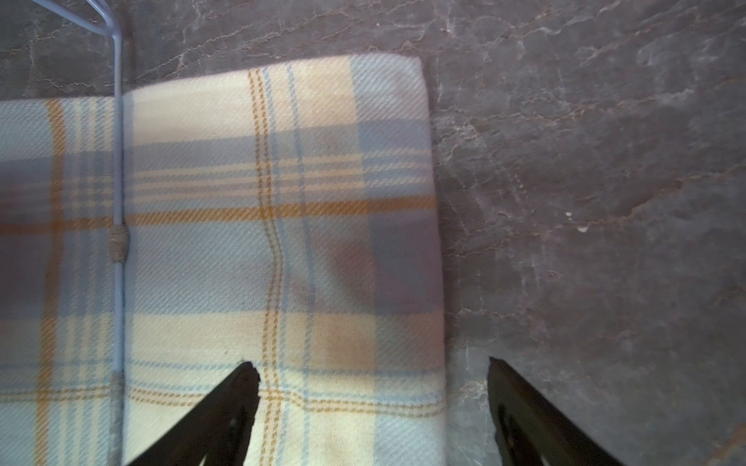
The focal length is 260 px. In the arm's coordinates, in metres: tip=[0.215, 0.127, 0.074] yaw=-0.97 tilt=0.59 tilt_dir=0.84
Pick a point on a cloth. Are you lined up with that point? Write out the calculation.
Cloth: pixel (283, 264)
Going straight down, the gripper lands at: (384, 337)
Offset right in the picture ~ -0.057 m
Offset up in the picture ~ 0.037 m
Picture right, in the arm's axes = (cos(yaw), sin(yaw)) = (cos(-0.97), sin(-0.97)) = (0.565, -0.825)
Picture up, in the arm's axes = (-sin(yaw), cos(yaw)) = (0.825, 0.565)
Move = offset right * picture right + offset up * picture up = -0.057 * (0.565, -0.825) + 0.037 * (0.825, 0.565) = (-0.002, 0.068) m
Target = tip + move = (0.215, 0.127) + (-0.002, 0.068) = (0.213, 0.195) m
Length of the move = sqrt((-0.002)**2 + 0.068**2) = 0.068 m
Lined up (within 0.02 m)? 0.068 >= 0.02, so no
